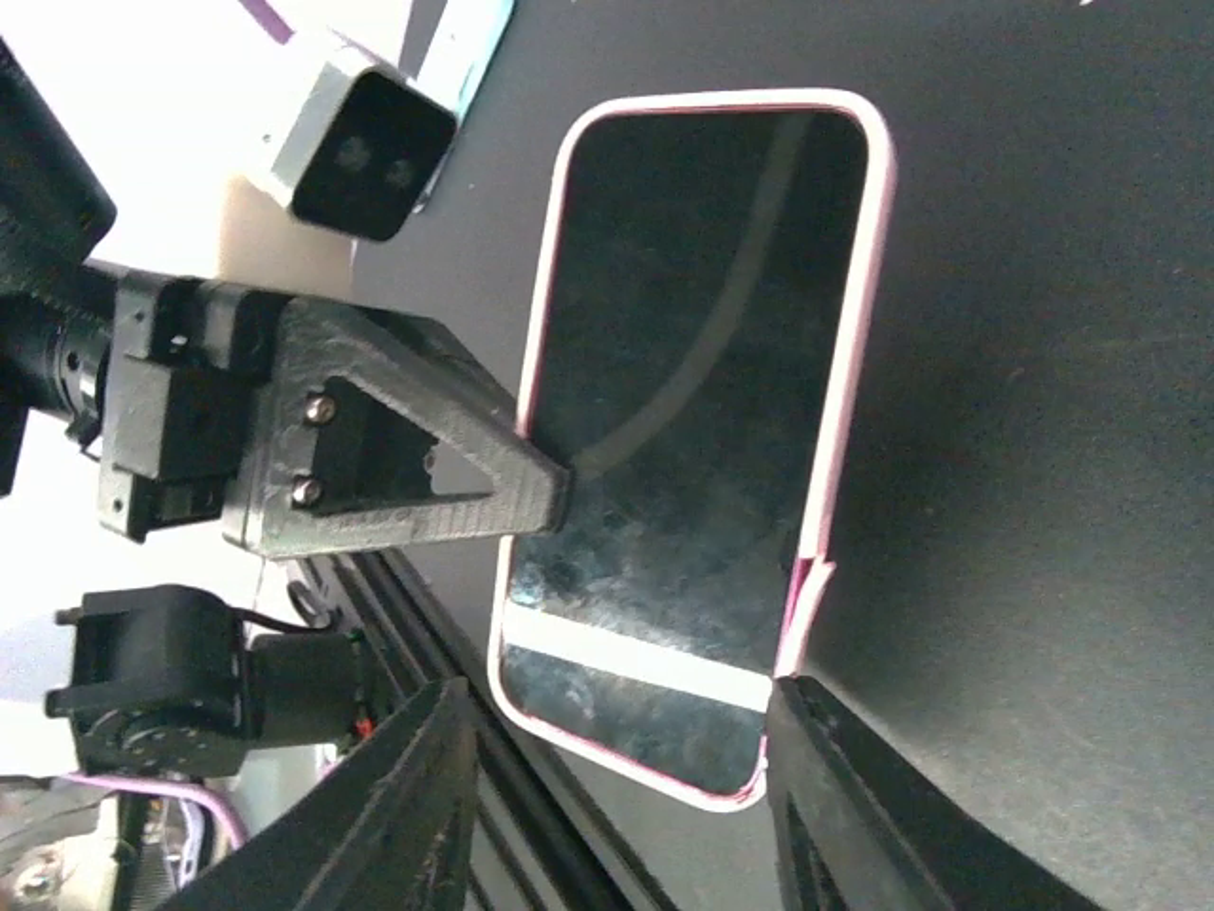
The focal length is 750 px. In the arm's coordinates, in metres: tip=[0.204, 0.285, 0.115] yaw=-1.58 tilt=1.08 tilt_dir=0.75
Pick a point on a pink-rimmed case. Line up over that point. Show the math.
Pink-rimmed case: at (810, 574)
Going straight down, the gripper lands at: (1016, 685)
Gap right in the picture ≈ -0.012 m
Gap up in the picture ≈ 0.022 m
Picture right, in the arm's axes = (cos(yaw), sin(yaw)) = (cos(-1.58), sin(-1.58)) = (-0.009, -1.000)
Picture up, in the arm's axes = (-sin(yaw), cos(yaw)) = (1.000, -0.009)
Move = gap right × picture right + gap up × picture up = -0.012 × (-0.009, -1.000) + 0.022 × (1.000, -0.009) = (0.022, 0.012) m
New position = tip + move = (0.204, 0.285) + (0.022, 0.012) = (0.226, 0.297) m
Distance to move = √(0.022² + 0.012²) = 0.025 m
Already lined up (within 0.02 m)? 0.025 ≥ 0.02, so no
